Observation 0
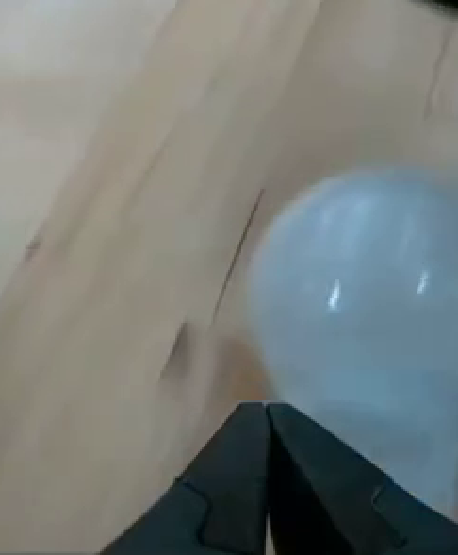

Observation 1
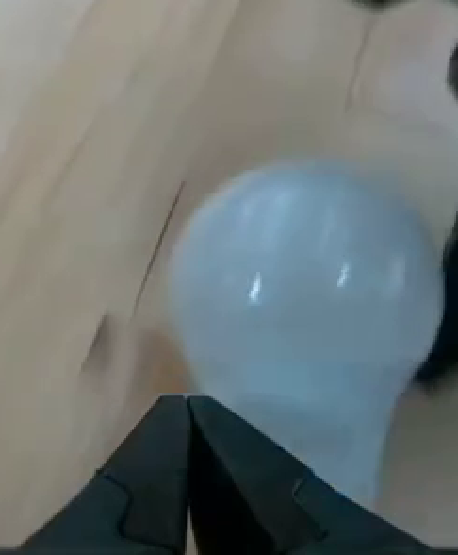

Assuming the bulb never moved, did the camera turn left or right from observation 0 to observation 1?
right

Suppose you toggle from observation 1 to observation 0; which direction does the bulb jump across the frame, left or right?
right

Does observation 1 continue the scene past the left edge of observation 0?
no

